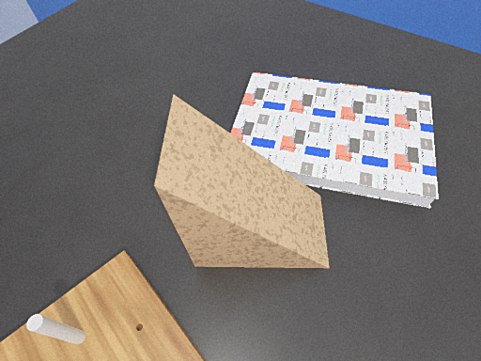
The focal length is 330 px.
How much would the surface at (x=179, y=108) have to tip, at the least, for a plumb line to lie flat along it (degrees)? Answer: 42
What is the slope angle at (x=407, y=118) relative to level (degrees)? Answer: 0
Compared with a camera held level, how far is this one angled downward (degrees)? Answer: 56
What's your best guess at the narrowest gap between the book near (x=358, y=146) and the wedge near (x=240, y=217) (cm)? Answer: 1
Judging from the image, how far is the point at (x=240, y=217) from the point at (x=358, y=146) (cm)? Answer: 19
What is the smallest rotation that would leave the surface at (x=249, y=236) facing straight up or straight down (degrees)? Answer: 89
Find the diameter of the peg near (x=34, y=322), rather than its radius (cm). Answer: 1
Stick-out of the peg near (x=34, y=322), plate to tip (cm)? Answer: 6
